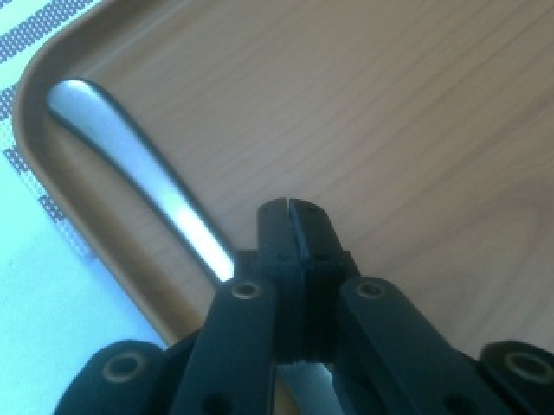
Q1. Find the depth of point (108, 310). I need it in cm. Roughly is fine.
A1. About 11 centimetres.

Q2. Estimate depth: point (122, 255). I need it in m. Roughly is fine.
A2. About 0.11 metres.

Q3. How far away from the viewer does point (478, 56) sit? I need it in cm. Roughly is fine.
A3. About 13 centimetres.

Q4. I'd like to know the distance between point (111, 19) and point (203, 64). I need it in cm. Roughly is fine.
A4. About 4 centimetres.

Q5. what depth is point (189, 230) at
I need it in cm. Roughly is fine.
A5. About 11 centimetres.

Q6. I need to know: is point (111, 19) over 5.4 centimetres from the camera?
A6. Yep.

